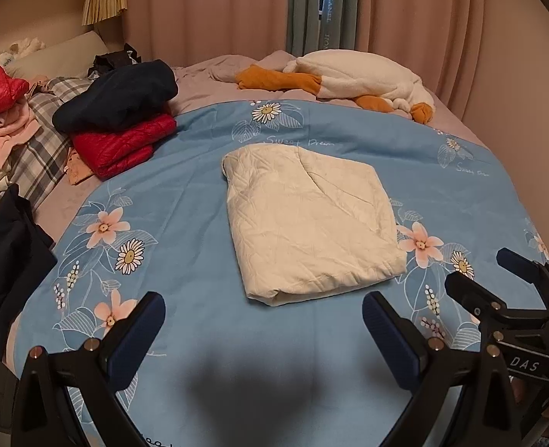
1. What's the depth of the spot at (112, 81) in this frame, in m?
0.423 m.
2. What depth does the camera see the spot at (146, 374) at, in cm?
21.2 cm.
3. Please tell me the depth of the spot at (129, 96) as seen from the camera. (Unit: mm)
414 mm.
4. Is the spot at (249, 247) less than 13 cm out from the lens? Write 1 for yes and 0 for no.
0
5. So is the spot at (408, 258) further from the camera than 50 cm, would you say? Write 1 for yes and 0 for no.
0
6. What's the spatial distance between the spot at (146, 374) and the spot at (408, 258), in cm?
41.7 cm.
